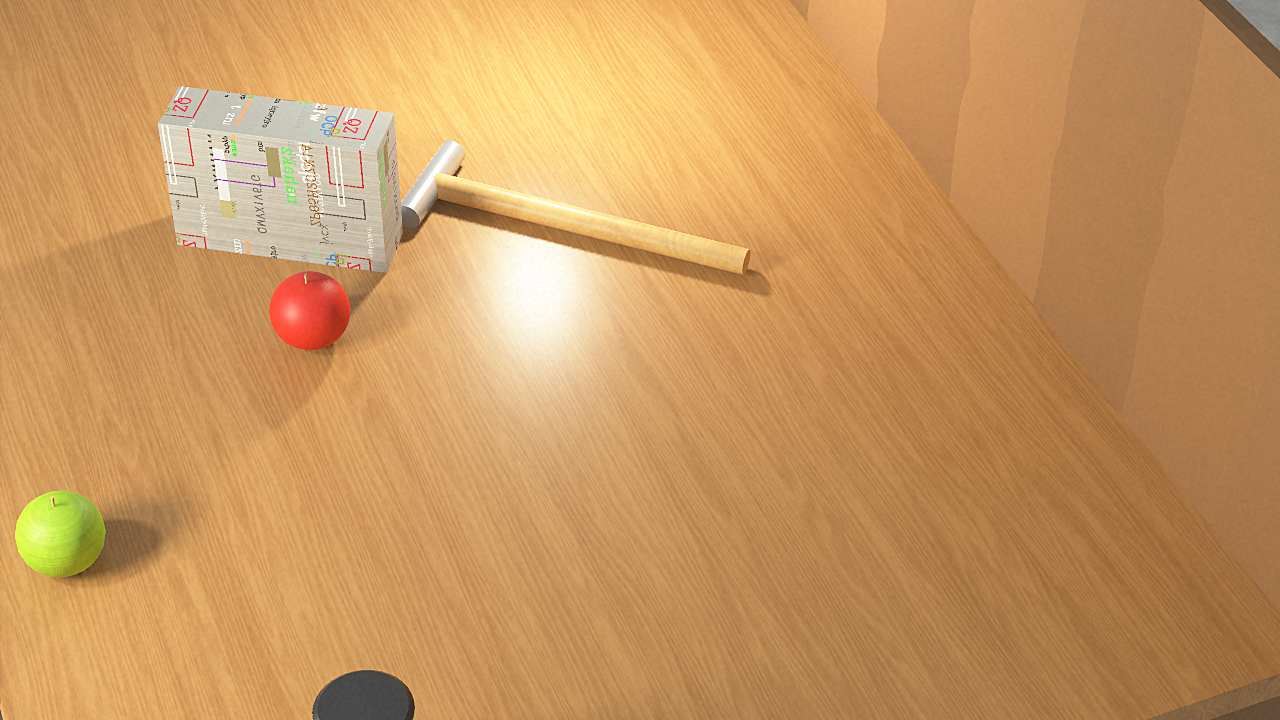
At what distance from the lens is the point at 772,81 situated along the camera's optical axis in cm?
241.6

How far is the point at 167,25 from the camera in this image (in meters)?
2.477

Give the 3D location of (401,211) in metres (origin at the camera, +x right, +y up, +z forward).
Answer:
(-0.230, 0.143, 2.224)

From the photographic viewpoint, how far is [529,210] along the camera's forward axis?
222.5cm

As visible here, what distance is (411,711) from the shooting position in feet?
5.475

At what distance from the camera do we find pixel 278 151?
2.107m

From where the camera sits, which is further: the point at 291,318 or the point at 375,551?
the point at 291,318

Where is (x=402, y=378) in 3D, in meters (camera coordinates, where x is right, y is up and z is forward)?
(-0.214, -0.017, 2.080)

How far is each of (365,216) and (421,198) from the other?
101 millimetres

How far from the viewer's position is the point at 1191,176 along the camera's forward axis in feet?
6.056

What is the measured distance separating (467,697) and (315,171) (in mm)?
555

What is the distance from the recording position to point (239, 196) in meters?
2.153

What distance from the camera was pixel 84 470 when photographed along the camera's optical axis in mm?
1991

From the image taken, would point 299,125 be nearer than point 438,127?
Yes

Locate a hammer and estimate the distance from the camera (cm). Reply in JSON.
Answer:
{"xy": [558, 215], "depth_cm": 221.8}

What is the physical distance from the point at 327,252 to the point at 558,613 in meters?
0.488

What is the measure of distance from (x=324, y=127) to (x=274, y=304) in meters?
0.172

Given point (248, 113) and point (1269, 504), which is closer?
point (1269, 504)
